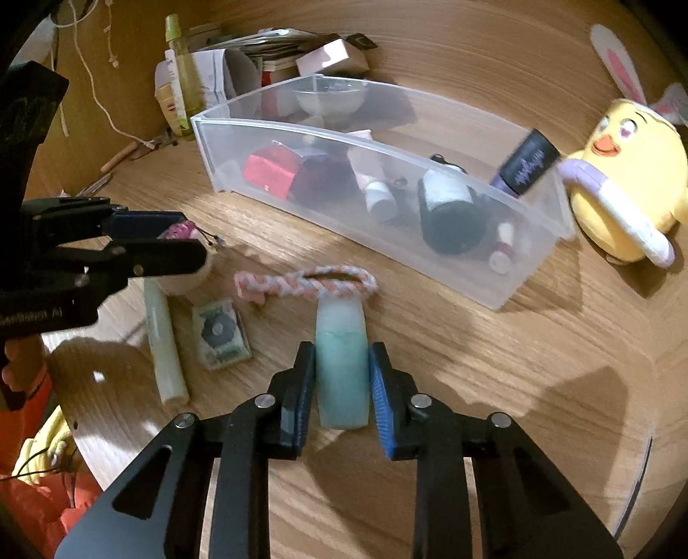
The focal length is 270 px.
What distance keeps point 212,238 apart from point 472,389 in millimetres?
199

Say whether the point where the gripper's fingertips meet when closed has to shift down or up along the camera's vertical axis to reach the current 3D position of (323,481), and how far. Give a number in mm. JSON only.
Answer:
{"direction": "down", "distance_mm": 50}

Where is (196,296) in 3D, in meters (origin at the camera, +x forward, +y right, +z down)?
(0.152, -0.091, 0.007)

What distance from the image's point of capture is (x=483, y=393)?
0.115m

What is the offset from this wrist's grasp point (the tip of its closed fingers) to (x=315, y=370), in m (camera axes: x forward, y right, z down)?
(-0.016, -0.012, 0.001)

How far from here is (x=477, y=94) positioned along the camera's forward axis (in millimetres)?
244

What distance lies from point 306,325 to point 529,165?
167 millimetres

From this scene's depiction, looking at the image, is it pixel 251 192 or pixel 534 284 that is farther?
pixel 251 192

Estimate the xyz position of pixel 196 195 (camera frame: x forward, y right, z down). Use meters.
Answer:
(0.222, -0.139, -0.088)

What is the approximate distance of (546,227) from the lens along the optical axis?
0.278 feet

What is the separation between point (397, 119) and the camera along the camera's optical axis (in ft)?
0.757

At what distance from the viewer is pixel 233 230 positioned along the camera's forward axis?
0.614 ft

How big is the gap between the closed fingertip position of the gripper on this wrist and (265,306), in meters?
0.053

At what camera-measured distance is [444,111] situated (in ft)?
0.646

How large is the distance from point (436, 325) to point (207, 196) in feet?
0.728

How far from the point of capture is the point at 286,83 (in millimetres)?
210

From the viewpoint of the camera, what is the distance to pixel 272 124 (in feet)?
0.427

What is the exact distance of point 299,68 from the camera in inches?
10.28

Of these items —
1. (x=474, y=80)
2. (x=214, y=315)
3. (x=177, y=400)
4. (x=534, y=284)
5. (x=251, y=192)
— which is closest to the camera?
(x=177, y=400)

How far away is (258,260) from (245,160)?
0.253 ft

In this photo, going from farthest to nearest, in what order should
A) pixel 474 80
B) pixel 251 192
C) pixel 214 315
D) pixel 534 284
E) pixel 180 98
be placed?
pixel 180 98, pixel 474 80, pixel 251 192, pixel 534 284, pixel 214 315

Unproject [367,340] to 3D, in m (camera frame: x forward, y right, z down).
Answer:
(0.124, 0.013, 0.026)

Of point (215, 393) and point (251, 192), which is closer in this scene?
point (215, 393)

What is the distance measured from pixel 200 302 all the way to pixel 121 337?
68 mm

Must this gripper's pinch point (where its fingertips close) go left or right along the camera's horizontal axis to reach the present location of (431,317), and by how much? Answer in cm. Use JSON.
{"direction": "right", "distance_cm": 5.1}

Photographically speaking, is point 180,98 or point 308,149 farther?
point 180,98

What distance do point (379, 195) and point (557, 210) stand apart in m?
0.097
